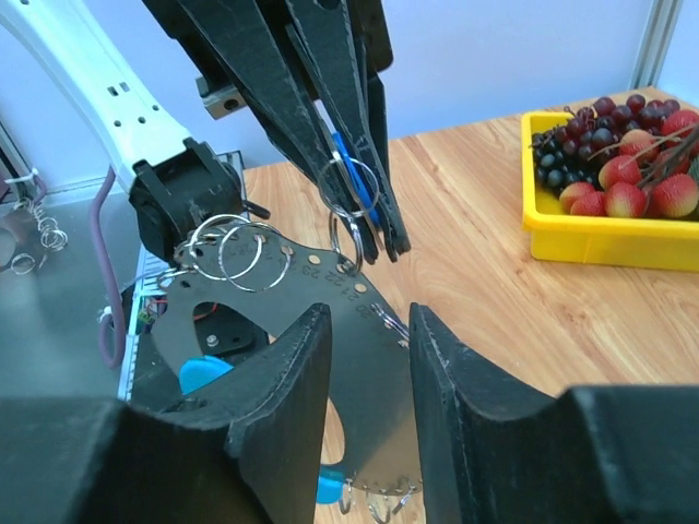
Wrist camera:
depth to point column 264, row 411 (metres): 0.070
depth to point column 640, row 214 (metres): 0.439
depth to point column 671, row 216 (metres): 0.437
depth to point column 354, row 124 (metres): 0.143
